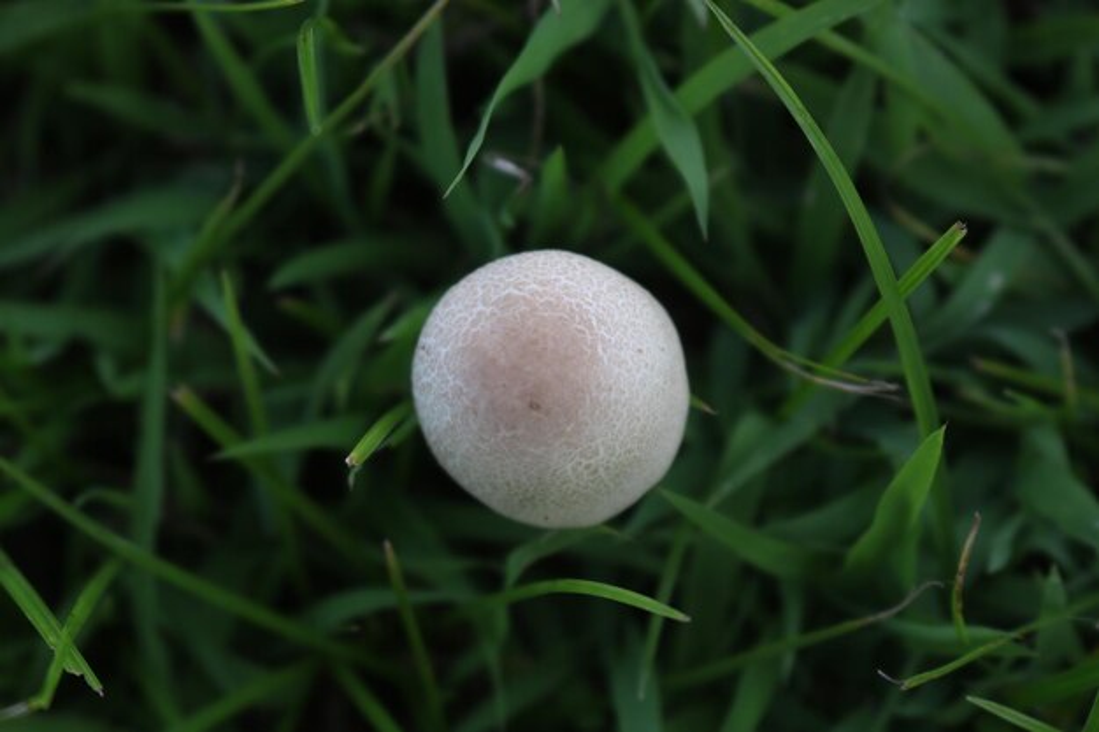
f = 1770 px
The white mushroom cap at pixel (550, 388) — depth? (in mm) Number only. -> 241
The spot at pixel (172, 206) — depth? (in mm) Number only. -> 316
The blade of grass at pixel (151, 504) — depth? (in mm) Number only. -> 289
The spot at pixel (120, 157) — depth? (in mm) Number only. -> 343
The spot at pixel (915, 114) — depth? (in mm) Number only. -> 300
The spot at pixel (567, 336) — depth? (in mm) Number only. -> 244
